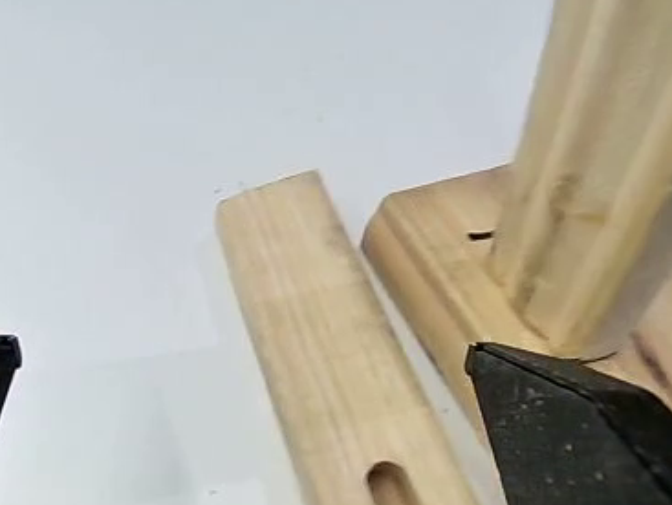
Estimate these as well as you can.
Work out whether the point at (136, 310) or the loose leg at (354, 432) is the more distant one. -> The point at (136, 310), I'd say.
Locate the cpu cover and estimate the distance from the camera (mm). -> This photo doesn't show any cpu cover.
quick q: the point at (564, 317) farther from cam than the point at (363, 88)? Return a boolean. -> False
Checking: how far is the point at (55, 249) from my camera right now? -> It's 173 millimetres away.
